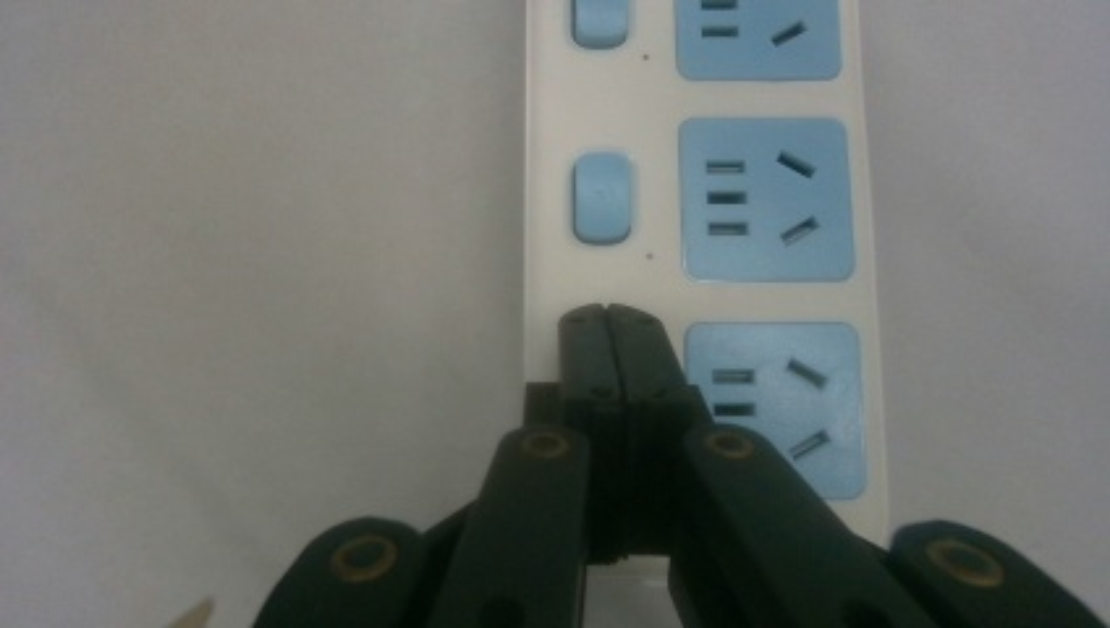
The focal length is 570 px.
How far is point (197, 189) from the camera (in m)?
0.145
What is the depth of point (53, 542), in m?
0.135
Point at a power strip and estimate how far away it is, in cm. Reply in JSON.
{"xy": [810, 197], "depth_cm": 11.4}
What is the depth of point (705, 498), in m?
0.064
